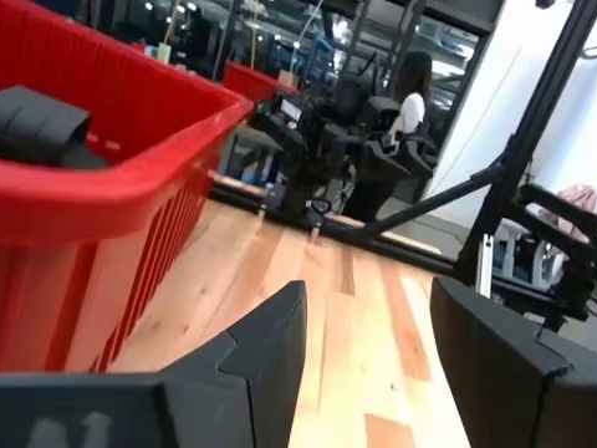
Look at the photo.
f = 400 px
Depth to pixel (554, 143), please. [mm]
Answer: 4671 millimeters.
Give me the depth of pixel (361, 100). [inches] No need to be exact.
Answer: 26 inches.
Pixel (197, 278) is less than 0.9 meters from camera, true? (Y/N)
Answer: Y.
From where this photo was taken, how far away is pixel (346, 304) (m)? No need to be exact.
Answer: 0.56 meters.
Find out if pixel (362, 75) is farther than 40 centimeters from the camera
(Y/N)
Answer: Y.
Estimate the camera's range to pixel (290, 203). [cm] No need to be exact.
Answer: 80 centimeters.
